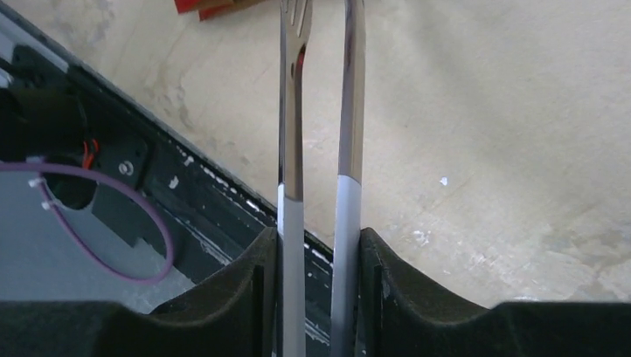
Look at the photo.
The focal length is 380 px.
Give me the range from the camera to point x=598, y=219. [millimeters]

225 mm

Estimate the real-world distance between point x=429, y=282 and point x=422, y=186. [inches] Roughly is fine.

7 in

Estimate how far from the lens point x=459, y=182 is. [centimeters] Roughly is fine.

26 cm

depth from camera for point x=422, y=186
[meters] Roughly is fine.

0.27 m

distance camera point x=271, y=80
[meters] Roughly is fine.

0.30 m

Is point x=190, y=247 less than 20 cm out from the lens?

nope

